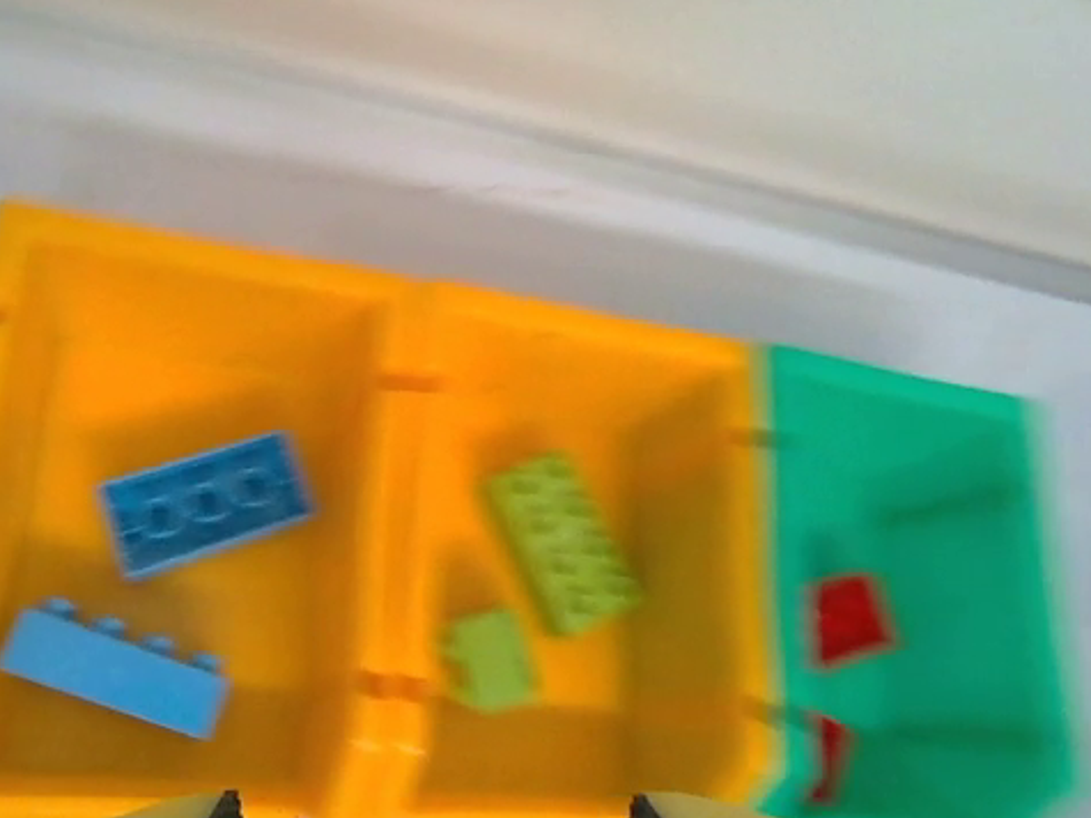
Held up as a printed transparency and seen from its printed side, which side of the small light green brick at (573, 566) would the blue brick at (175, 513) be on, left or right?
Left
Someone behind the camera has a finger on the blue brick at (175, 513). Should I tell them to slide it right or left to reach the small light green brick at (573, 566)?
Right
